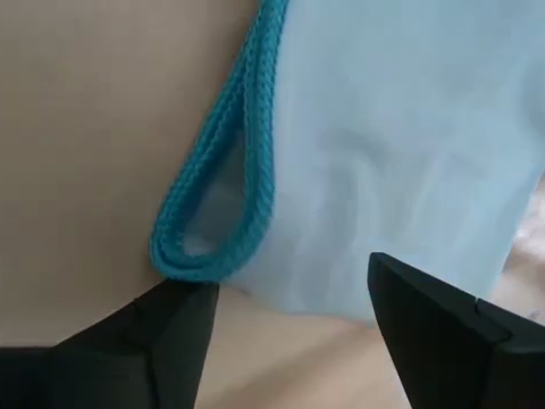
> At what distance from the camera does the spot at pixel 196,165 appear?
Close to 3.9 in.
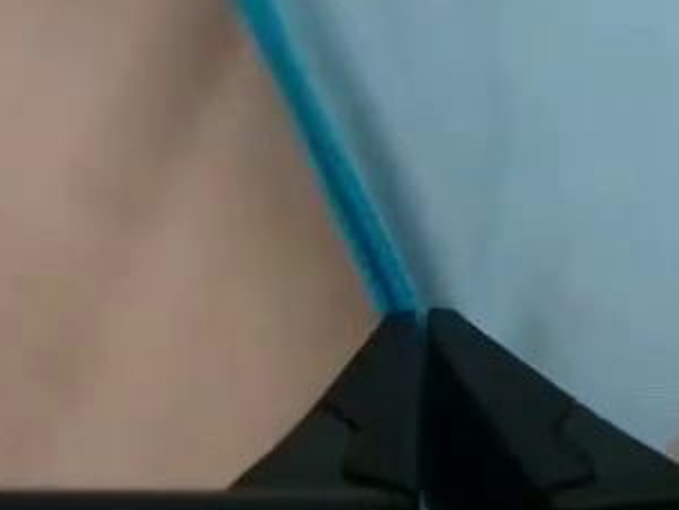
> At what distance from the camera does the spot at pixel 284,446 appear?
Close to 2.6 in.
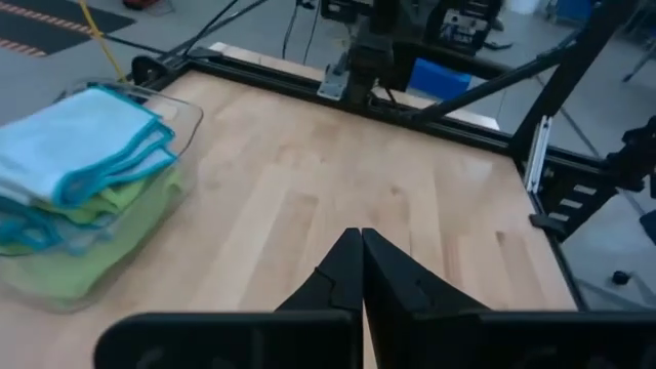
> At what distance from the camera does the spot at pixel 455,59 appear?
Close to 40.0 in.
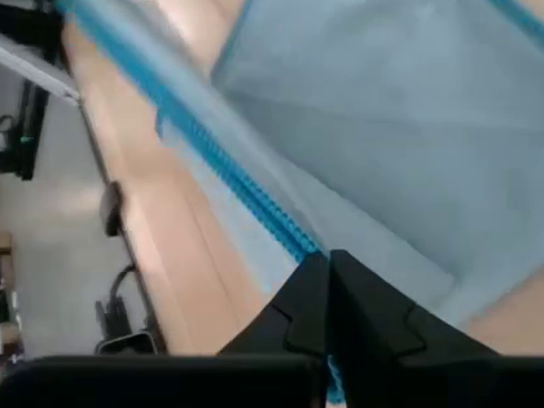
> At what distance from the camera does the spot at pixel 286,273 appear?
Close to 9.1 in.
